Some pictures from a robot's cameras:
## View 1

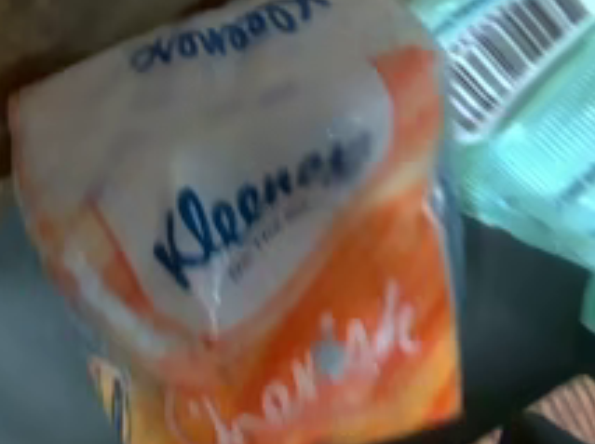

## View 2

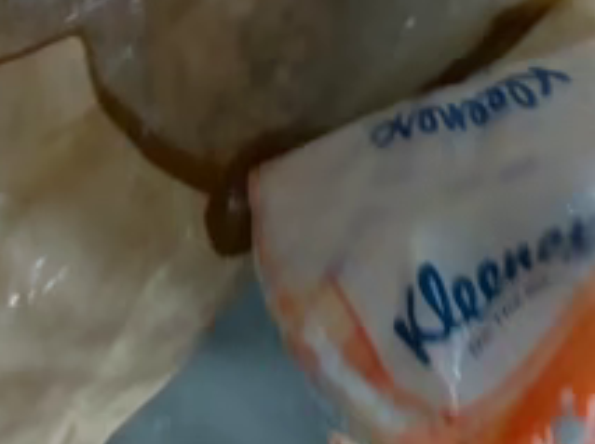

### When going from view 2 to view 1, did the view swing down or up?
down

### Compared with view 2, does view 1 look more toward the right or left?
right

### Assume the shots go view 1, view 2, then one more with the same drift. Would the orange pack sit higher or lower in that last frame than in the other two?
lower

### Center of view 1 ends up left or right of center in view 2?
right

